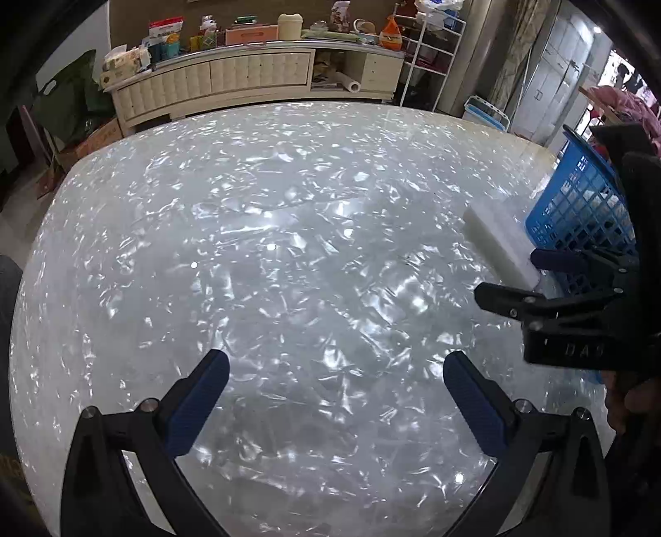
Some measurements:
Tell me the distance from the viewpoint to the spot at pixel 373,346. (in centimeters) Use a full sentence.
The spot at pixel 373,346 appears at a camera distance of 14.0 centimeters.
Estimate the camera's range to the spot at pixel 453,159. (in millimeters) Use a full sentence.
In this image, the depth of the spot at pixel 453,159 is roughly 276 millimeters.
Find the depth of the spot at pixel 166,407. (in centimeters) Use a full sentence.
Along the camera's viewing axis, the spot at pixel 166,407 is 6.0 centimeters out.
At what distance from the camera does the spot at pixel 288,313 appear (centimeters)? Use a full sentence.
The z-distance from the camera to the spot at pixel 288,313 is 14.3 centimeters.
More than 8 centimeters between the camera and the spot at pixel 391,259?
Yes
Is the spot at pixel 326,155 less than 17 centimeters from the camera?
No
